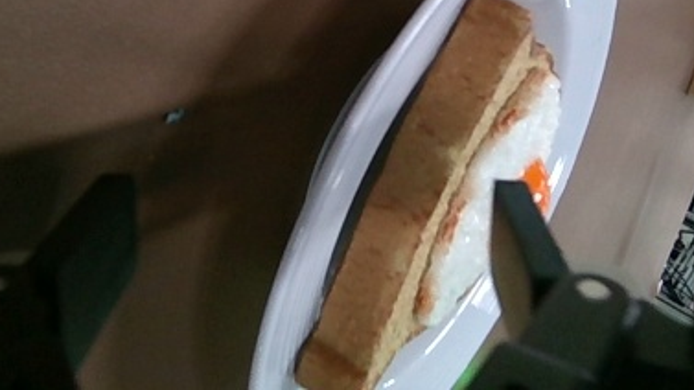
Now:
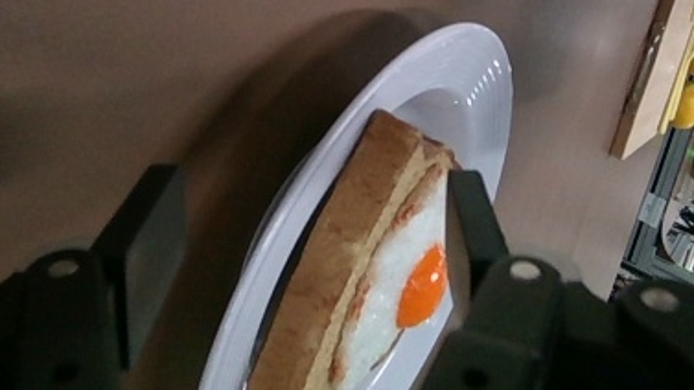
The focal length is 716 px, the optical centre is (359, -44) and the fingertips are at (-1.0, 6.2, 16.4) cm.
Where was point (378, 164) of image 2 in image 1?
[480, 52]
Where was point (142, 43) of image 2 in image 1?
out of view
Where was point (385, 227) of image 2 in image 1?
[484, 133]
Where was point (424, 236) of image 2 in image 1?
[525, 149]
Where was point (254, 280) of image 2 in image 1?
[332, 185]
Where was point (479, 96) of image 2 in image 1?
out of view
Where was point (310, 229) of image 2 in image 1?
[394, 131]
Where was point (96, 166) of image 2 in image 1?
[133, 35]
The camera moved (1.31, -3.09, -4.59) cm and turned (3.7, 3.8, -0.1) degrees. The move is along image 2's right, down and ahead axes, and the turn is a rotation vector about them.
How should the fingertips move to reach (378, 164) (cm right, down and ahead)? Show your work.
Same point in image 1: (480, 52)
Lens distortion: small
Corrected for the turn = (480, 52) rotated by (-3.7, -3.8, 0.1) degrees = (432, 99)
Shift in y = 99 - 164 = -65 px
Pixels from centre = 99 - (-44) = 143 px
Depth = (focal length × move down - pixels from centre × move ahead) / shift = (716 × (-3.09) - 143 × (-4.59)) / (-65) = (-2212.44 - (-656.37)) / (-65) = -1556.07 / (-65) = 23.9 cm
Right of the camera = (x - centre x) × depth / focal length = (378 - 359) × 23.9 / 716 = 0.6 cm
Down from the camera = (y - centre y) × depth / focal length = (164 - (-44)) × 23.9 / 716 = 6.9 cm
From the fingertips = (right, down, depth) - fingertips = (0.6, 6.9, 23.9) - (-1.0, 6.2, 16.4) = (1.6, 0.7, 7.5) cm
Between the fingers? no
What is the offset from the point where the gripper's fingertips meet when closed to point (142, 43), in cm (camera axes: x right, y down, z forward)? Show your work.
Same point in image 1: out of view, so can't triangulate
Estimated depth ≈ 19.1 cm
Right of the camera = (x - centre x) × depth / focal length = (142 - 359) × 19.1 / 716 = -5.8 cm
Down from the camera = (y - centre y) × depth / focal length = (43 - (-44)) × 19.1 / 716 = 2.3 cm
From the fingertips = (right, down, depth) - fingertips = (-5.8, 2.3, 19.1) - (-1.0, 6.2, 16.4) = (-4.8, -3.9, 2.7) cm
Between the fingers? no
